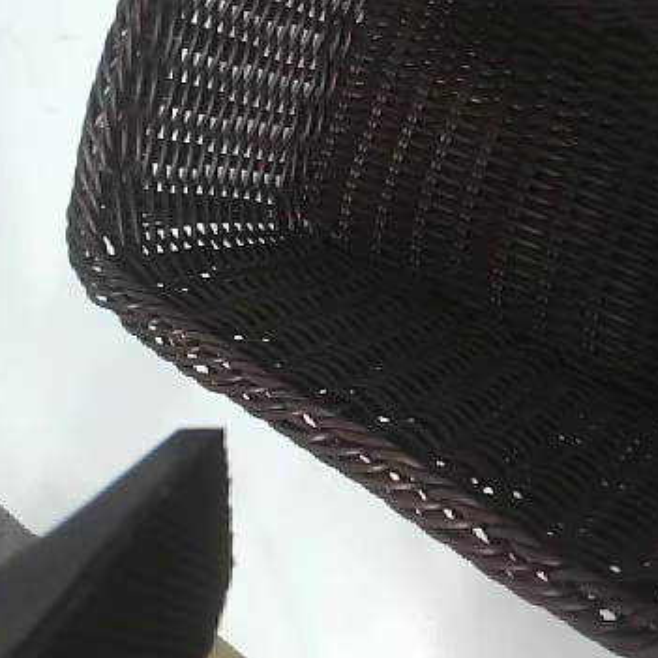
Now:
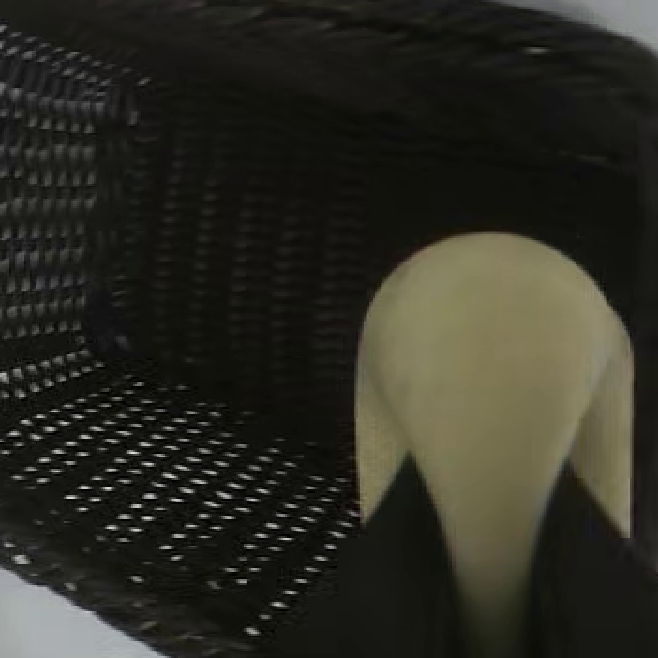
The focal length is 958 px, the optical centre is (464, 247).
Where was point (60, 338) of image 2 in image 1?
[254, 207]
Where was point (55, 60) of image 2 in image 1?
out of view
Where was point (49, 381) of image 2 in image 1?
[239, 241]
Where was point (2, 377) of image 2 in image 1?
[200, 228]
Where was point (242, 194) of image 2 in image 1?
[454, 97]
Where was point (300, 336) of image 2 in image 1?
[487, 237]
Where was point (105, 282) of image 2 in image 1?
[304, 167]
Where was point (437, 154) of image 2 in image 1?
out of view
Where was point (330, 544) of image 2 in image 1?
[502, 415]
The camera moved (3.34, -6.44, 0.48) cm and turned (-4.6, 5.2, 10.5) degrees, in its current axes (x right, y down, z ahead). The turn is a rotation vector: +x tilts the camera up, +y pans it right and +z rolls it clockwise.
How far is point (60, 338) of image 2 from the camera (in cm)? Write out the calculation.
In image 1: (254, 207)
Lens distortion: small
Corrected for the turn = (254, 207) rotated by (4.6, -5.2, -10.5) degrees = (149, 176)
Shift in y = 176 - 338 = -162 px
Pixels from centre = 176 - 247 = -71 px
Depth = (focal length * move down - pixels from centre * move ahead) / shift = (958 * (-6.44) - (-71) * 0.48) / (-162) = (-6169.52 - (-34.08)) / (-162) = -6135.44 / (-162) = 37.9 cm
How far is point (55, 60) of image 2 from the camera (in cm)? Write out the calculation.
In image 1: out of view, so can't triangulate
Depth by eye ~ 35.7 cm
